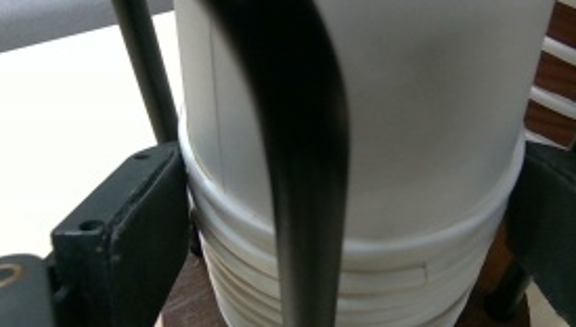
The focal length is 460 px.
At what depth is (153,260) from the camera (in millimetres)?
80

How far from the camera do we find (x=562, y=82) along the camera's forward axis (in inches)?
4.72

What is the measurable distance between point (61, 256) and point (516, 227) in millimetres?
80

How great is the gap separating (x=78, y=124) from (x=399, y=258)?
0.185 m

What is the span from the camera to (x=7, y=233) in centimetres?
17.1

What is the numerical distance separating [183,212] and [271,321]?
27mm

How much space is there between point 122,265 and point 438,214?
48 mm

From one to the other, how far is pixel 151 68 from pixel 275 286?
45mm

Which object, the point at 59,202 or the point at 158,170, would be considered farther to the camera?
the point at 59,202

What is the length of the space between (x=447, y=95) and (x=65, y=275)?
0.058 m

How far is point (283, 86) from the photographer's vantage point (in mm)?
31

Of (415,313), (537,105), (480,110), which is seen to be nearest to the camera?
(480,110)

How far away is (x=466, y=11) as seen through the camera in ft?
0.156

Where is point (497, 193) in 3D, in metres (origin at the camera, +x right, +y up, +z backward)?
(0.035, -0.005, -0.075)

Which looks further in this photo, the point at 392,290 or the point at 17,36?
the point at 17,36

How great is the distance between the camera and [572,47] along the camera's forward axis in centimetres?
11.4

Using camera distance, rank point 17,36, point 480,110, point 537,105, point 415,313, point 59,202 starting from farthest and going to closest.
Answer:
point 17,36, point 59,202, point 537,105, point 415,313, point 480,110

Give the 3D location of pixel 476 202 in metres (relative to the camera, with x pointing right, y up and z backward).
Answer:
(0.030, -0.006, -0.072)

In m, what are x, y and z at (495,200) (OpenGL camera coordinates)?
(0.035, -0.006, -0.075)

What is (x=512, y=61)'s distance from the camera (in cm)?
5.6

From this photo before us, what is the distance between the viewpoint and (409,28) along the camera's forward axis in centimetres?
4.8

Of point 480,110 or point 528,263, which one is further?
point 528,263

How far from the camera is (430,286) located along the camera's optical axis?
78 millimetres
